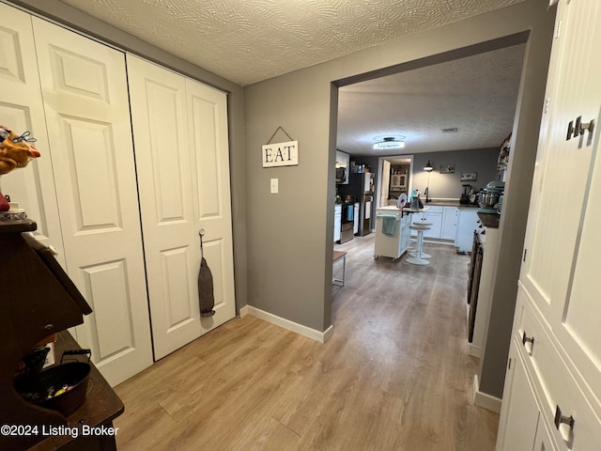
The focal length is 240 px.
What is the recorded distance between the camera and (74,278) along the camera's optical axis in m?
1.37

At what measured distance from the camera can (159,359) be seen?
1818 millimetres

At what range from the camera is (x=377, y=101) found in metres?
2.65

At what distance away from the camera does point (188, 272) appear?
1943mm

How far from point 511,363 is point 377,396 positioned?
2.76 ft

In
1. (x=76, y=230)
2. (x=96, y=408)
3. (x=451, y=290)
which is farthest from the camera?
(x=451, y=290)

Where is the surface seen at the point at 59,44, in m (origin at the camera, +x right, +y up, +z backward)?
(-1.24, 0.93, -1.25)

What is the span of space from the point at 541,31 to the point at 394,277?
2988 mm

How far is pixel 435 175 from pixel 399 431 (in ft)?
19.8

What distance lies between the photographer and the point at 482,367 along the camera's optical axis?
146 centimetres

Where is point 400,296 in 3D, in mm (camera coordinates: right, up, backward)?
(1234, -875, -2975)

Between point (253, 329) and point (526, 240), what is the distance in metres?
2.07

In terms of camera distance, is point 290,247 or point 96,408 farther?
point 290,247

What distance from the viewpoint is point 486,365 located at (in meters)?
1.44

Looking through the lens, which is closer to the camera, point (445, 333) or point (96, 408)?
point (96, 408)

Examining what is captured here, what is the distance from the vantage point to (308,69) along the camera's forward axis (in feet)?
6.02

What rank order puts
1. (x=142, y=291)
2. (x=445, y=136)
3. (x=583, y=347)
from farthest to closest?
(x=445, y=136) > (x=142, y=291) > (x=583, y=347)

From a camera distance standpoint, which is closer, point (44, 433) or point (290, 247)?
point (44, 433)

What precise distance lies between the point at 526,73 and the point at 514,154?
38 cm

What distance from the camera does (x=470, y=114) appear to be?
119 inches

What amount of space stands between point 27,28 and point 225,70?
1071mm

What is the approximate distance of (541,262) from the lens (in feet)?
2.58

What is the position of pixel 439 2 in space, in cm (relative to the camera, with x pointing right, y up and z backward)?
(68, 109, -118)
